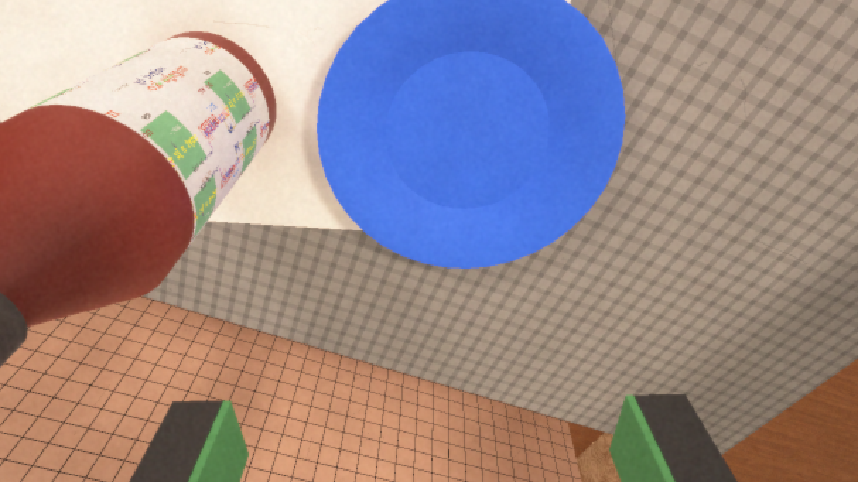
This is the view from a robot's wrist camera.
L/R of the bottle w.r.t. gripper	Left
the plate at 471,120 sideways distance from gripper	2.6 centimetres to the right
approach-axis distance from fingertips to the plate	18.4 centimetres
the spot at 649,142 left or right of hand	Right
the spot at 701,413 left-right offset from the fingertips	23.7 centimetres to the right
hand lateral shift for the spot at 533,19	5.0 centimetres to the right
the bottle depth estimate	14.7 centimetres
